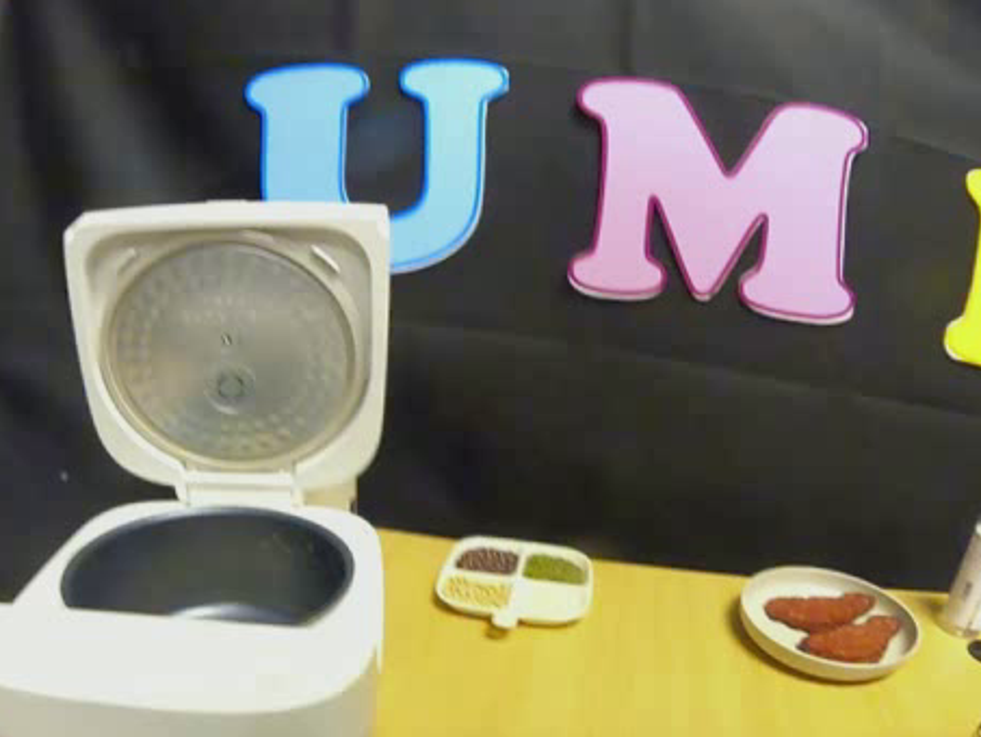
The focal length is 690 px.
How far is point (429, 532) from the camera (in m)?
0.894
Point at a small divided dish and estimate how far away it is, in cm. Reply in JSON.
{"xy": [514, 582], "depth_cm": 71.4}
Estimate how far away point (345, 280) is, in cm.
46.2
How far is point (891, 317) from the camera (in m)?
0.662
